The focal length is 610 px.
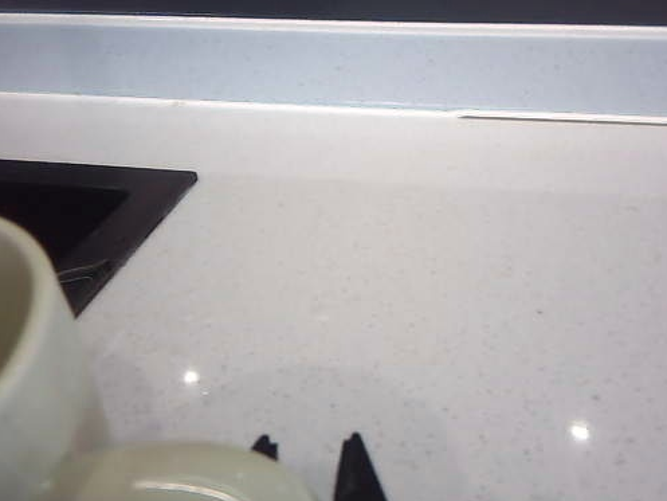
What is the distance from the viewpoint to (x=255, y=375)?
0.209m

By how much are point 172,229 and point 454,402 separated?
0.160m

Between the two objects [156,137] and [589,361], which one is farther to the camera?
[156,137]

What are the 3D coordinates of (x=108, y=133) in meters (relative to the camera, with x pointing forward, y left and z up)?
(0.388, 0.140, 0.073)

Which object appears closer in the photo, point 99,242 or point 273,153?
point 99,242

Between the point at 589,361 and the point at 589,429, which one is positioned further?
the point at 589,361

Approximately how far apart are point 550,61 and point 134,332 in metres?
0.281

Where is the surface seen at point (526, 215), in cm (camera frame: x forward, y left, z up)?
(28.7, -9.2, 1.7)

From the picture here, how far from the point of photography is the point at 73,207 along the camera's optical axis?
31.2cm

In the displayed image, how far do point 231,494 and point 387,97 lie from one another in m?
0.341

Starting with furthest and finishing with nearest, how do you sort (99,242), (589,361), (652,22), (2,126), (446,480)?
(2,126), (652,22), (99,242), (589,361), (446,480)

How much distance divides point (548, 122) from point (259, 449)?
0.941ft

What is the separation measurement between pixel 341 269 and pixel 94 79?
27.7cm

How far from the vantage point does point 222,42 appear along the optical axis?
1.309 feet

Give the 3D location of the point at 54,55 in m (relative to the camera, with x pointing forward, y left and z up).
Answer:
(0.431, 0.193, 0.135)

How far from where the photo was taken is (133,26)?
408mm

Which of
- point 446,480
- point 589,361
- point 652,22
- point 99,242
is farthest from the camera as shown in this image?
point 652,22

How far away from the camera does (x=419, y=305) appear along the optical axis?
0.772 ft

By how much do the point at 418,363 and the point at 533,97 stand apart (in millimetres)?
232

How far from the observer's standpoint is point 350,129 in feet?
1.251

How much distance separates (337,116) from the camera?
1.317ft

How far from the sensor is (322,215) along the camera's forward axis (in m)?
0.295

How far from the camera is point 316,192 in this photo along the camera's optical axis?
1.029ft
